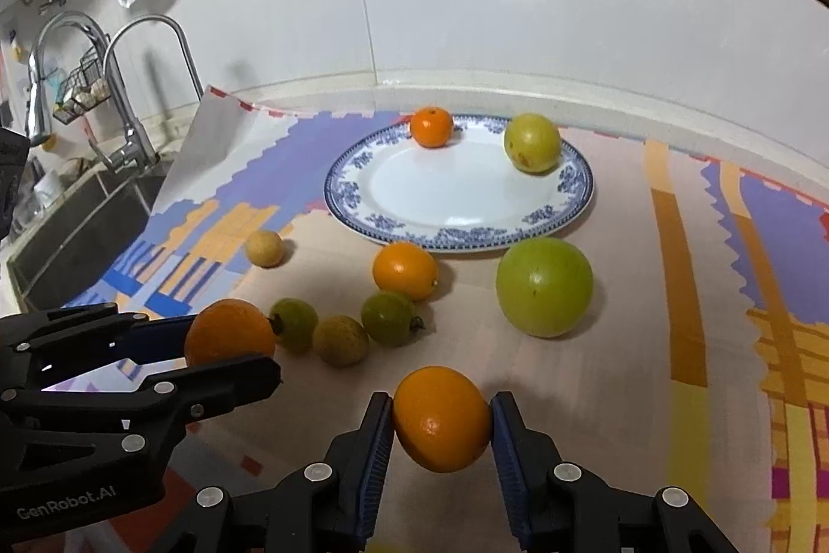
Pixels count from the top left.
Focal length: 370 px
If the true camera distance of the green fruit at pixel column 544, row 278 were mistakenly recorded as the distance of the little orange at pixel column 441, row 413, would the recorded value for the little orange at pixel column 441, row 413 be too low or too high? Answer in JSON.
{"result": "too high"}
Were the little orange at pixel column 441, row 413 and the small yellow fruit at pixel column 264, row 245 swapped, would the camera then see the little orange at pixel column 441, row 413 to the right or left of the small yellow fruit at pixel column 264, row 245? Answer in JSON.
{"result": "left"}
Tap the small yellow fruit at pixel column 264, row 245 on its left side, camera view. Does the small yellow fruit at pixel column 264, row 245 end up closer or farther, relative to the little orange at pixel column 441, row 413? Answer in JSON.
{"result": "closer"}
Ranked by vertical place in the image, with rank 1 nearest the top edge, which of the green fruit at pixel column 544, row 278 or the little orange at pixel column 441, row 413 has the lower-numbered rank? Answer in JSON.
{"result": "the green fruit"}
